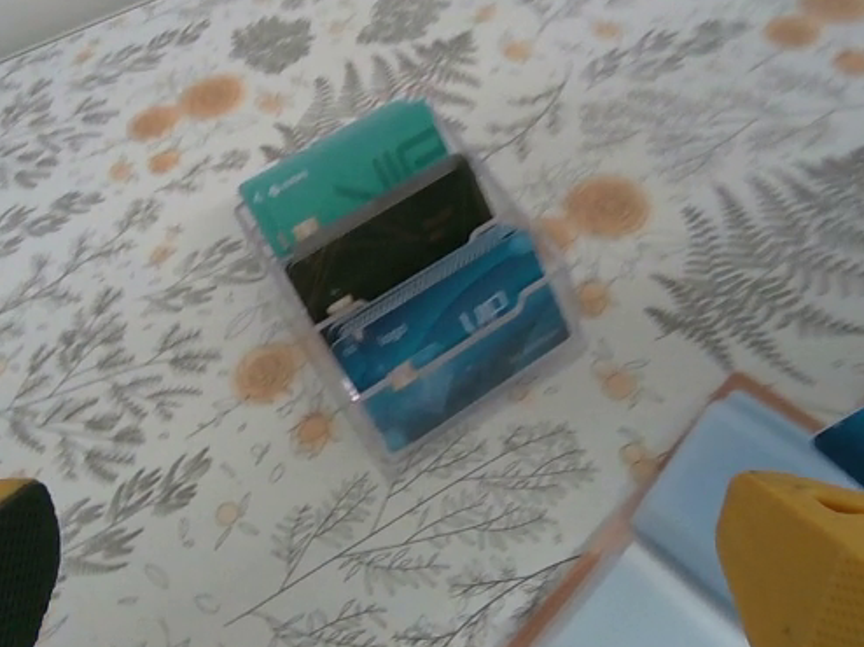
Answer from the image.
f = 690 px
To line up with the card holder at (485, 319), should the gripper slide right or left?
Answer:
right
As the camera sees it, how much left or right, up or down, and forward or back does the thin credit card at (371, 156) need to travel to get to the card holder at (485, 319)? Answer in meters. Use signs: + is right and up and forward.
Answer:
(0.047, -0.070, -0.019)
